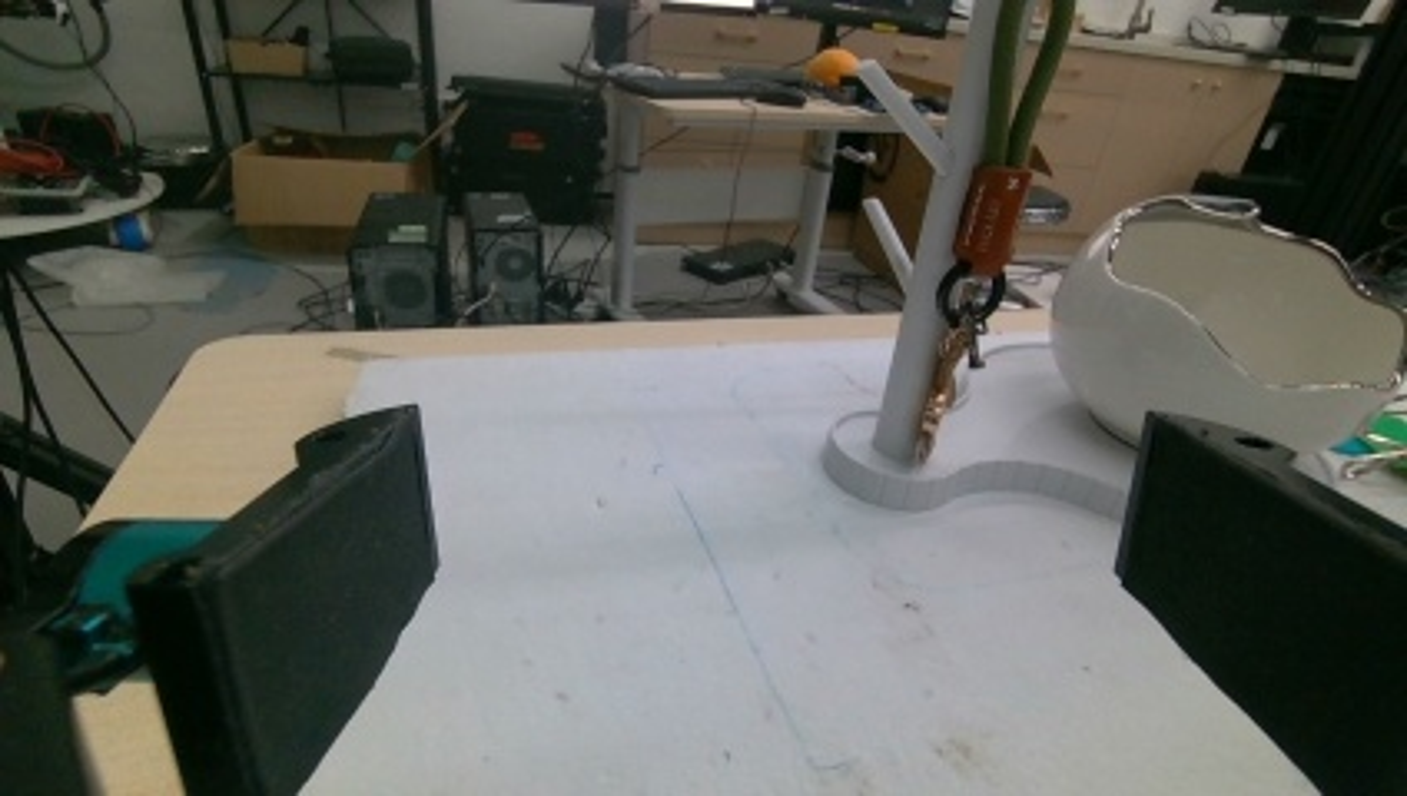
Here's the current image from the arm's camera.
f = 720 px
How wide is the orange tag at <983, 247>, for grasping purposes?
(a) 8.0 cm (b) 5.0 cm (c) 3.2 cm (d) 2.0 cm
Answer:
(d)
Quick one: depth of the white egg-shaped bowl?
(a) 16.6 cm (b) 35.3 cm (c) 24.2 cm
Answer:
(b)
Give an estimate of the overall length of the orange tag at <983, 247>.
(a) 3.6 cm (b) 16.4 cm (c) 34.7 cm (d) 7.7 cm
Answer:
(a)
